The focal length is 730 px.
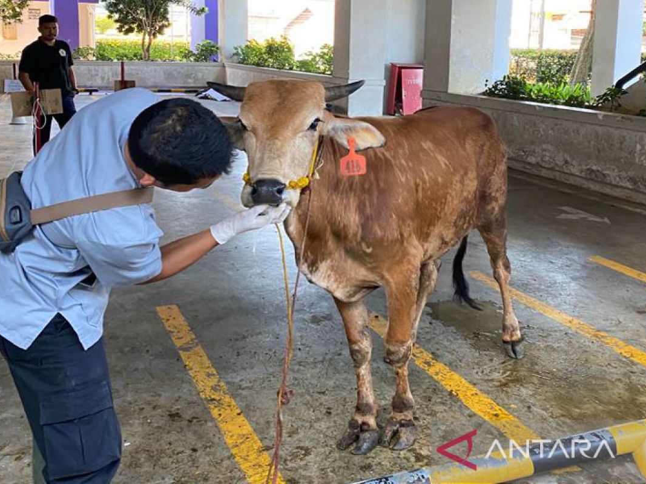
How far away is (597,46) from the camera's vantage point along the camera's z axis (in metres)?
12.0

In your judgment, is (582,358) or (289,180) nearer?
(289,180)

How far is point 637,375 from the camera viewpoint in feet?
14.0

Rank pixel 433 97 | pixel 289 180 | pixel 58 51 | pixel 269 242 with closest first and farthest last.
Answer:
1. pixel 289 180
2. pixel 269 242
3. pixel 58 51
4. pixel 433 97

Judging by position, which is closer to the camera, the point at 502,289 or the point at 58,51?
the point at 502,289

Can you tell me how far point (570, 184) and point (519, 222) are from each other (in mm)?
2341

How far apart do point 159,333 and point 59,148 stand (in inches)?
108

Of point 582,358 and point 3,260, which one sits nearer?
point 3,260

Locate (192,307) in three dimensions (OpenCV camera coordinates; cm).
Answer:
(-95, 48, 535)

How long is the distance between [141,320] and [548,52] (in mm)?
20982

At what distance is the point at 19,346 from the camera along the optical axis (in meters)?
2.30

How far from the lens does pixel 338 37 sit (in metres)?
14.6

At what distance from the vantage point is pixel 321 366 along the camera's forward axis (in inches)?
173

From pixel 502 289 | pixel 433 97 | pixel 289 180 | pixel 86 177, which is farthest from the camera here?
pixel 433 97

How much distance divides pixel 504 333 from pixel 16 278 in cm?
317

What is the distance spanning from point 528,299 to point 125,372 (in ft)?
9.81

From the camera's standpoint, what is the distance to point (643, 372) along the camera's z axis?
431cm

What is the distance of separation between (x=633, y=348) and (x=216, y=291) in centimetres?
299

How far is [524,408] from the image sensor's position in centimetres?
391

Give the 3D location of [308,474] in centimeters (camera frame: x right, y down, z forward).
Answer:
(-7, 105, 331)

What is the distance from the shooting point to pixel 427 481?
9.41 ft

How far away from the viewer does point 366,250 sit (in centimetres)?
348

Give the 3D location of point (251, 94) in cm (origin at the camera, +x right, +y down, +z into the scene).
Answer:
(-32, -65, 325)
